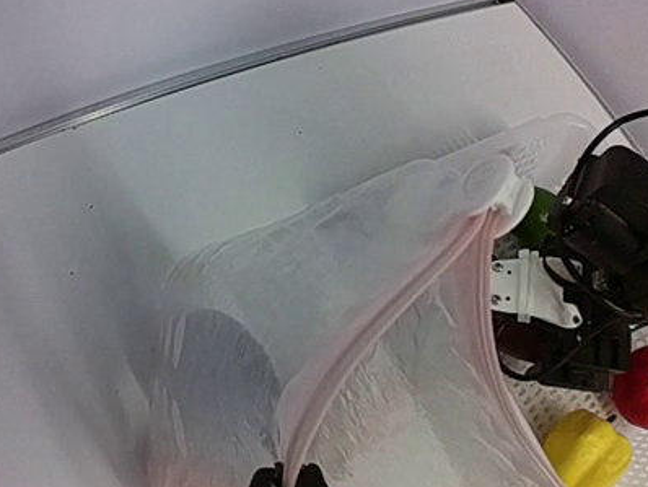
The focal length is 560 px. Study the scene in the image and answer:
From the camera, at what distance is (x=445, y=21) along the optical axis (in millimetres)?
675

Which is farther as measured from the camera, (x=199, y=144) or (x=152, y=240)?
(x=199, y=144)

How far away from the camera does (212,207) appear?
1.613 feet

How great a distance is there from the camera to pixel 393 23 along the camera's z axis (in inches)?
25.95

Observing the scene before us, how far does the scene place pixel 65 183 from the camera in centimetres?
46.6

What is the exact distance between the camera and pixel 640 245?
283 millimetres

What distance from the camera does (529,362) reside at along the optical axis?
396 mm

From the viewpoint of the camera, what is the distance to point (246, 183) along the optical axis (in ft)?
1.670

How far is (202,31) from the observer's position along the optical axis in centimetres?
52.3

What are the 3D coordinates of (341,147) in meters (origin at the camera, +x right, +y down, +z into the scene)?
(0.017, -0.096, 0.550)

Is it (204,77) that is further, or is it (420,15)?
(420,15)

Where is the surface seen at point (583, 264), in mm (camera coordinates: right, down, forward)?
(175, 16, 346)

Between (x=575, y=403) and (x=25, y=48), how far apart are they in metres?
0.602

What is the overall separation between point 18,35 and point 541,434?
22.86 inches

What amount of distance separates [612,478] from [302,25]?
1.836 ft

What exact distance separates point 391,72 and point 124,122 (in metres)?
0.303

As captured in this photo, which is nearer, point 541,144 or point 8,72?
point 8,72
